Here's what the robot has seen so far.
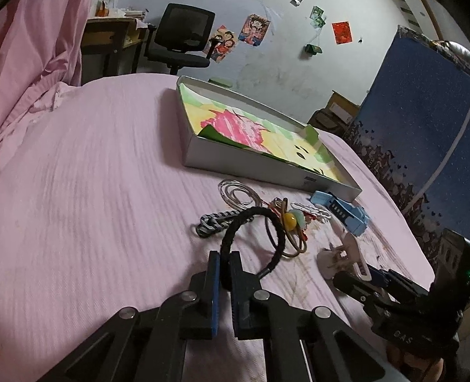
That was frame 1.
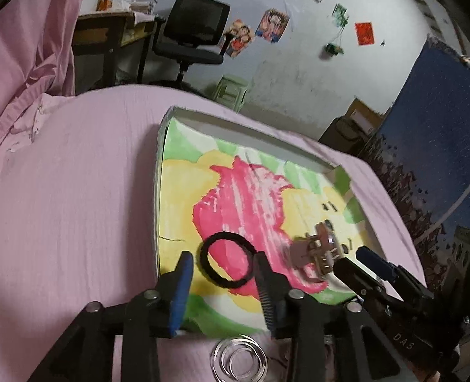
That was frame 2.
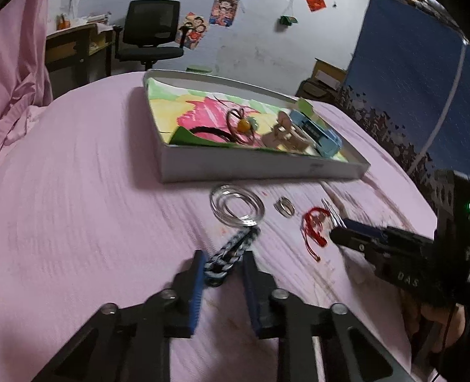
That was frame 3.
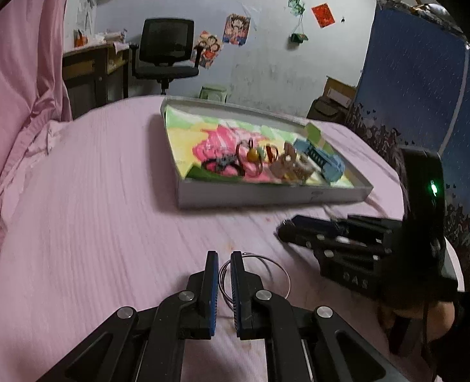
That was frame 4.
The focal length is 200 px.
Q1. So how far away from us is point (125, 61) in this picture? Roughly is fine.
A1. 42in.

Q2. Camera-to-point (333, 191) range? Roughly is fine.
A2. 10in.

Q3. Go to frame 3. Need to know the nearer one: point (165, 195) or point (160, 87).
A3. Point (165, 195).

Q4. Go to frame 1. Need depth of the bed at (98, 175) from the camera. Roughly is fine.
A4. 5in.

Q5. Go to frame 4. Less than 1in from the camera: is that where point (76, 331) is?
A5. No.

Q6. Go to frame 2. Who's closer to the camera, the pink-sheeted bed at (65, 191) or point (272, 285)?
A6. Point (272, 285).

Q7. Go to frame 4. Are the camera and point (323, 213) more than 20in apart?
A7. No.

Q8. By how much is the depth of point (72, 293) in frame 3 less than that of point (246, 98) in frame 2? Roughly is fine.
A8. 76in.

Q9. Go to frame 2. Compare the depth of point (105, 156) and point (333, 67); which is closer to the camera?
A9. Point (105, 156).

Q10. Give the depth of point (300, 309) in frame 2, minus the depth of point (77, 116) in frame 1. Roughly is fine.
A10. -4in.

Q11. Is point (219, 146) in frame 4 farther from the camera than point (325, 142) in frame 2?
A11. No.

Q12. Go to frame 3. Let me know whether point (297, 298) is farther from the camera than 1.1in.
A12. Yes.

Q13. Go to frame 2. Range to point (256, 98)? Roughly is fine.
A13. 79in.

